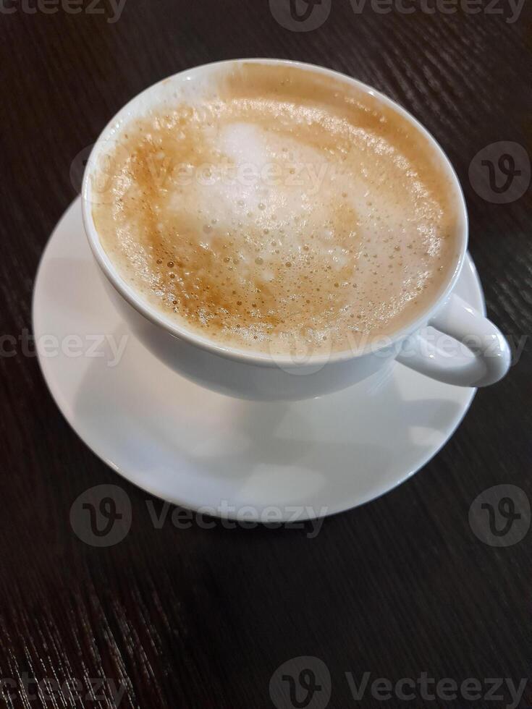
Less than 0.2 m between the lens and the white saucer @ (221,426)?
nope
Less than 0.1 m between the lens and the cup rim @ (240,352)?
nope
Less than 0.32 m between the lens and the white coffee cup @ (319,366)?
yep
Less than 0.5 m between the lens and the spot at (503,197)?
yep
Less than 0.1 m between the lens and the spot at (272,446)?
nope
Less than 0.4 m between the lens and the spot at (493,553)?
yep
